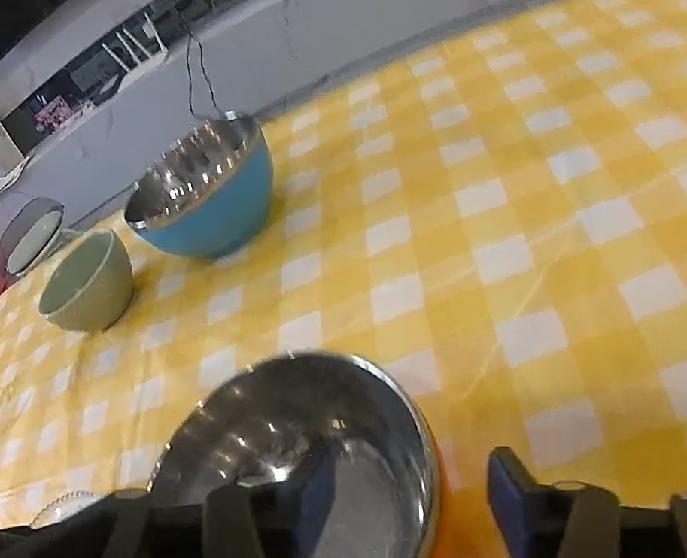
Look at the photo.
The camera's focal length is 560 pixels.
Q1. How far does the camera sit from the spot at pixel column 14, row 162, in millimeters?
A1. 1866 millimeters from the camera.

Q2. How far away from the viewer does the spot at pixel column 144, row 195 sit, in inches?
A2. That's 17.0 inches.

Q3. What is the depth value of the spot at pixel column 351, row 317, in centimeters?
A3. It's about 31.4 centimeters away.

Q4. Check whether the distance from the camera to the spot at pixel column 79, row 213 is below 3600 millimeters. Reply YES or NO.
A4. YES.

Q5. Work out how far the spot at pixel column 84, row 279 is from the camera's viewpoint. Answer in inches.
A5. The camera is 18.4 inches from the spot at pixel column 84, row 279.

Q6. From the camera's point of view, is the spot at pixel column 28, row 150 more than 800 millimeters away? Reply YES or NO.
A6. YES.

